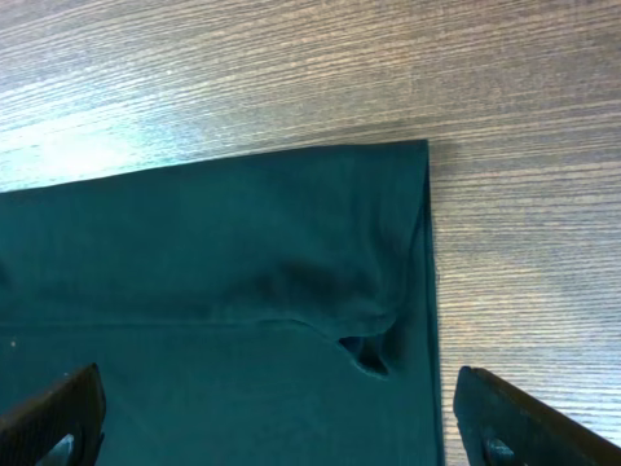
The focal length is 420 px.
### Depth of point (102, 234) from the viewer?
10.6in.

### how far away is point (148, 183) from the camera in this shot
10.2in.

### depth of point (503, 350)
8.8in.

